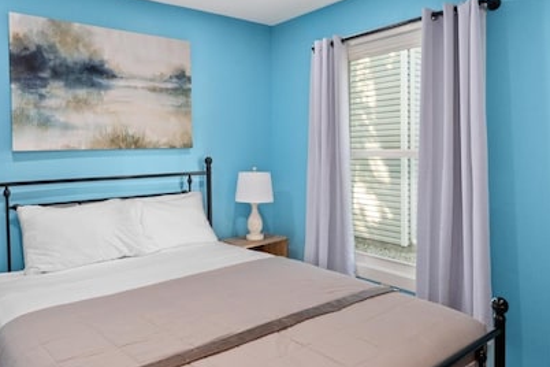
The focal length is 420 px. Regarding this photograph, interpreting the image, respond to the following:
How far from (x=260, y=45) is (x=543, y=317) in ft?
9.40

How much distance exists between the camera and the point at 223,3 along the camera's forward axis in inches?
125

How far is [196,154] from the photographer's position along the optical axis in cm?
340

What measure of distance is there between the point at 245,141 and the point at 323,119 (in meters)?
0.82

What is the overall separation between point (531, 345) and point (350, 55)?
2.15 meters

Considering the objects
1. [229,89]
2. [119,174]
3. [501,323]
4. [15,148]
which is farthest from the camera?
[229,89]

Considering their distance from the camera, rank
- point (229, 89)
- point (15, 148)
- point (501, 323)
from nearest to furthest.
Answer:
point (501, 323) → point (15, 148) → point (229, 89)

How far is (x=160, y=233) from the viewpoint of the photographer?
9.17 ft

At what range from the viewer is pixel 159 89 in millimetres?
3089

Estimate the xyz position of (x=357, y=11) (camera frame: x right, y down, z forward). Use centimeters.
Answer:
(61, -128, 311)

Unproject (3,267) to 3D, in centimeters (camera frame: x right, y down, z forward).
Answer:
(-164, 51, 248)

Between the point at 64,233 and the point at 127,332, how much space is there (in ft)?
3.63

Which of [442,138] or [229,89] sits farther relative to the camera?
[229,89]

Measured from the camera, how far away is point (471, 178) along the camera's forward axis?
7.91 feet

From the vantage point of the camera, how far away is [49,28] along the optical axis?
254cm

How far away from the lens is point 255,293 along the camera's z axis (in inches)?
79.2

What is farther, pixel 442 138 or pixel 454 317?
pixel 442 138

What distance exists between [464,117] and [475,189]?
405mm

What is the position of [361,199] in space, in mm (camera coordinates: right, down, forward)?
(675, 116, 3390)

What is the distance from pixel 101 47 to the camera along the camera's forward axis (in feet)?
9.09

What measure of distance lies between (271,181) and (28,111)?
2.01 metres

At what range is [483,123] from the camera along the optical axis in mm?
2351

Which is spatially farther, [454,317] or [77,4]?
[77,4]
